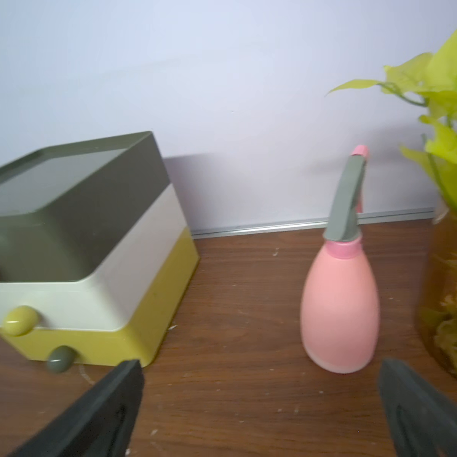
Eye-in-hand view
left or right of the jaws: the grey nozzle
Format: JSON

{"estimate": "right"}

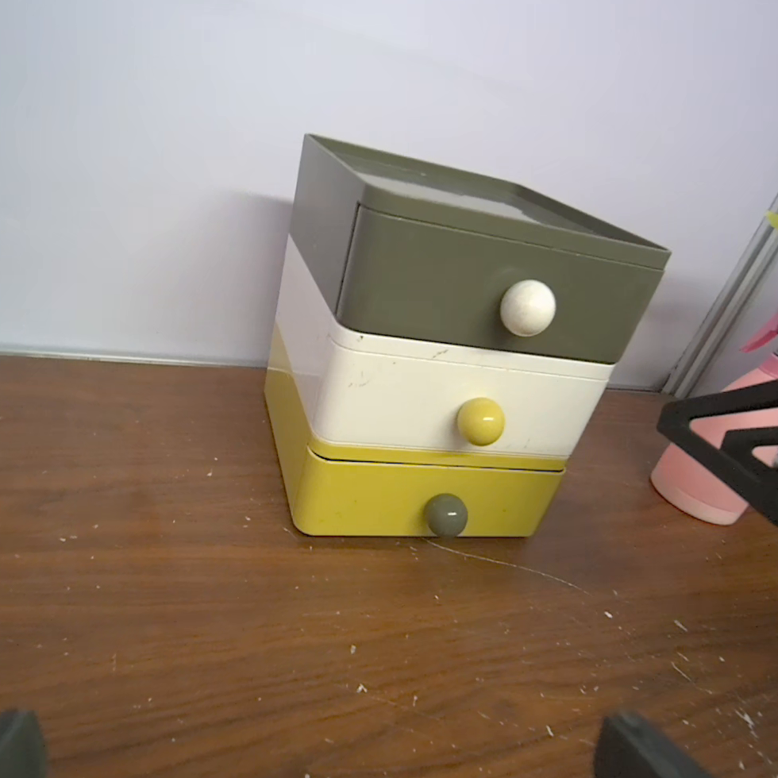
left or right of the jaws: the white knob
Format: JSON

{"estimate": "right"}

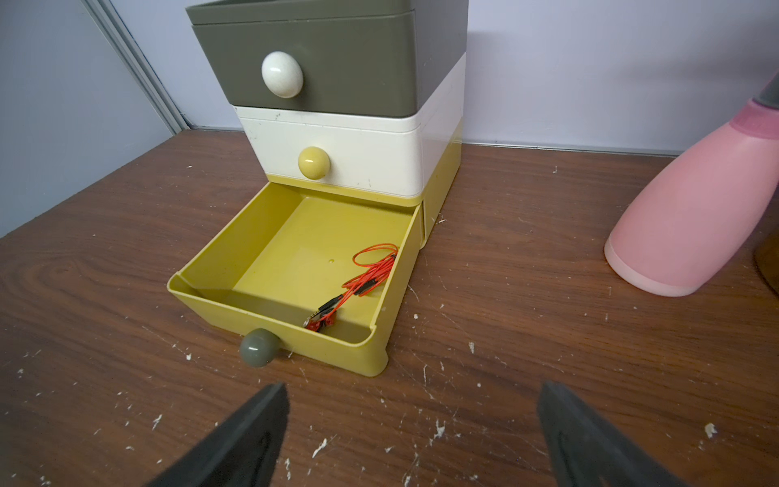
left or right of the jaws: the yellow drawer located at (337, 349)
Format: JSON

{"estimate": "left"}

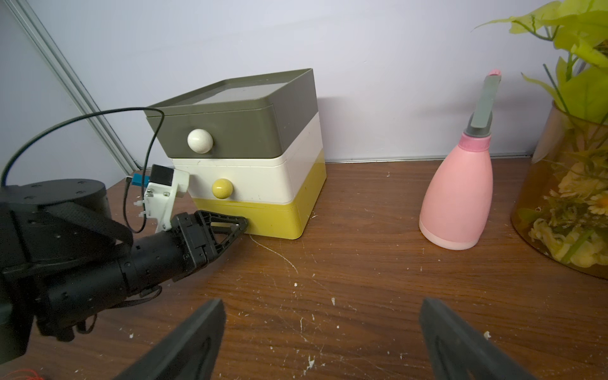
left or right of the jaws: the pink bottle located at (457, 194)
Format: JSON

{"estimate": "right"}

